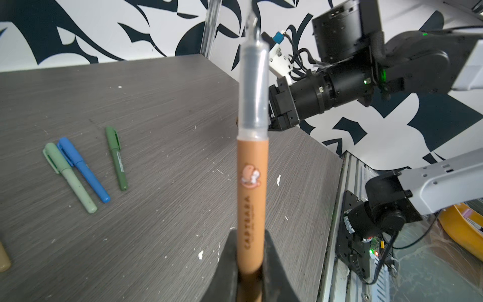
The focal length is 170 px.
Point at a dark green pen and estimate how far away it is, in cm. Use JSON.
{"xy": [113, 137], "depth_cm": 31.9}
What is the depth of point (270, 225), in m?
0.34
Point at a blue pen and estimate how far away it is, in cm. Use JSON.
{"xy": [66, 147], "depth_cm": 27.7}
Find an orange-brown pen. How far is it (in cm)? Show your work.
Pixel: (253, 199)
Edge pixels: (237, 156), (268, 156)
Size in pixels = 268 - 237 = 31 px
Physical size ~ 1.1 cm
Distance = focal length * physical size / size in pixels = 170 * 1.1 / 31 = 6.0 cm
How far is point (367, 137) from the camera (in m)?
0.60
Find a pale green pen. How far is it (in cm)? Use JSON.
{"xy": [52, 154], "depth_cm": 26.3}
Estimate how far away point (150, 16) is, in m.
0.53
